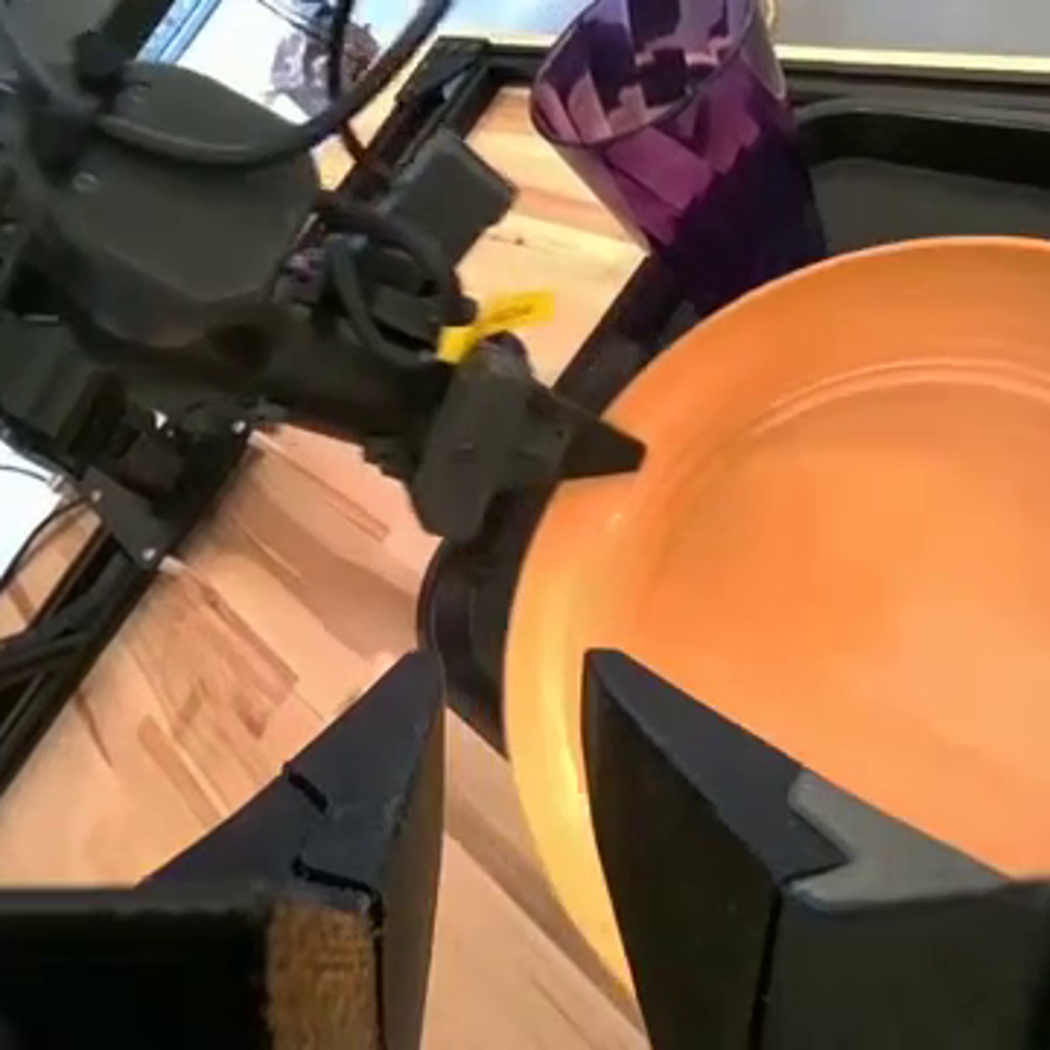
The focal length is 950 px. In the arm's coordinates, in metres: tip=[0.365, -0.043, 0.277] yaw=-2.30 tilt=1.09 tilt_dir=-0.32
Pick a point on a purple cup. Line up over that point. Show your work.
Purple cup: pixel (683, 176)
Going straight down, the gripper lands at: (1001, 979)
Offset right in the image ≈ -0.008 m
Offset up in the image ≈ 0.265 m
Image right, in the arm's axes = (cos(yaw), sin(yaw)) = (cos(-2.30), sin(-2.30)) = (-0.666, -0.746)
Image up, in the arm's axes = (-sin(yaw), cos(yaw)) = (0.746, -0.666)
Move = offset right × image right + offset up × image up = -0.008 × (-0.666, -0.746) + 0.265 × (0.746, -0.666) = (0.203, -0.171) m
New position = tip + move = (0.365, -0.043) + (0.203, -0.171) = (0.568, -0.214) m
Length of the move = √(0.203² + (-0.171)²) = 0.265 m
Lined up already (within 0.02 m)? 0.265 ≥ 0.02, so no
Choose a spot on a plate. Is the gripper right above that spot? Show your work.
Plate: pixel (969, 541)
Going straight down, the gripper lands at: (1001, 979)
Offset right in the image ≈ 0.034 m, after correcting for the viewing angle (in raw pixels, the point is left of the landing spot)
Offset up in the image ≈ 0.145 m
Image right, in the arm's axes = (cos(yaw), sin(yaw)) = (cos(-2.30), sin(-2.30)) = (-0.666, -0.746)
Image up, in the arm's axes = (-sin(yaw), cos(yaw)) = (0.746, -0.666)
Move = offset right × image right + offset up × image up = 0.034 × (-0.666, -0.746) + 0.145 × (0.746, -0.666) = (0.086, -0.122) m
New position = tip + move = (0.365, -0.043) + (0.086, -0.122) = (0.451, -0.165) m
Length of the move = √(0.086² + (-0.122)²) = 0.149 m
Lined up (within 0.02 m)? 0.149 ≥ 0.02, so no
